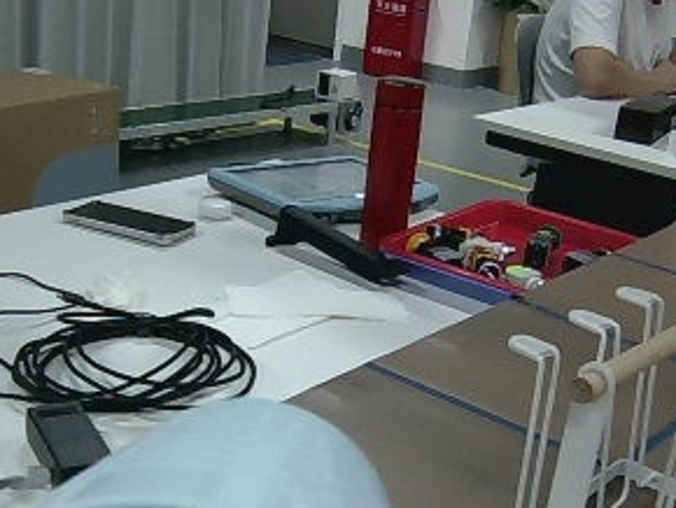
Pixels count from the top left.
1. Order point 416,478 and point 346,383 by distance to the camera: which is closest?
Point 416,478.
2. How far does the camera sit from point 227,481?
16.3 cm.
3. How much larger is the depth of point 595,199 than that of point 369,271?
87.4 cm.
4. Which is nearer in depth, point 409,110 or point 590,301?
Point 590,301.
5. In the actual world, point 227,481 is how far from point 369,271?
116.2 cm.
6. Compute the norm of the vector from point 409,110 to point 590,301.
38.0 cm.
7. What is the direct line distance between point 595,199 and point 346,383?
142.4 cm.
